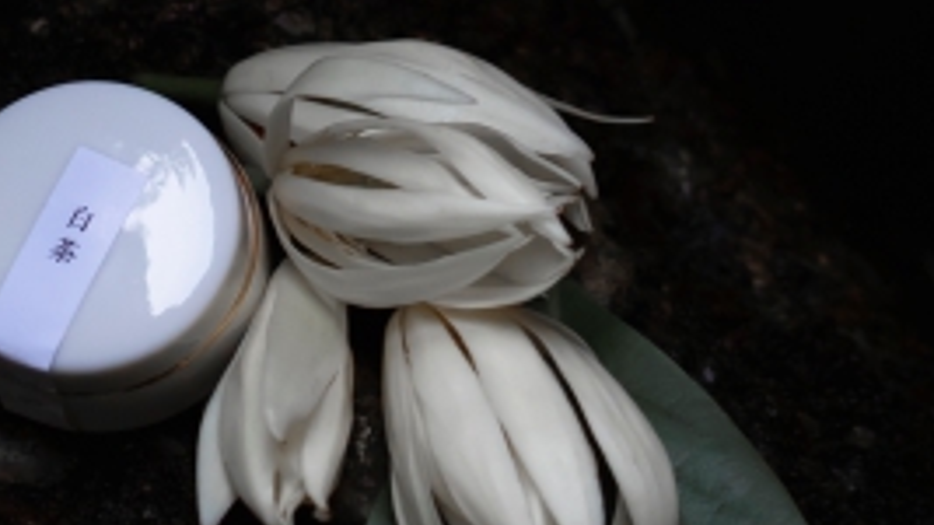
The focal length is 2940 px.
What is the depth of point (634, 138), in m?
0.42
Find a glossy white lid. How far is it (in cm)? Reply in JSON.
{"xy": [141, 260], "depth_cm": 36.7}
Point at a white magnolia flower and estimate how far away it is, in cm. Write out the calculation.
Pixel: (411, 173)
Opposite edges: (222, 99), (582, 232)
Apparent size = √((582 − 222)² + (232 − 99)²) = 384 px
Physical size ≈ 4.6 cm
Distance from the camera = focal length × physical size / apparent size = 2940 × 4.6 / 384 = 35.2 cm
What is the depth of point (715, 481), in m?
0.37
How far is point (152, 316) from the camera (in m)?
0.36
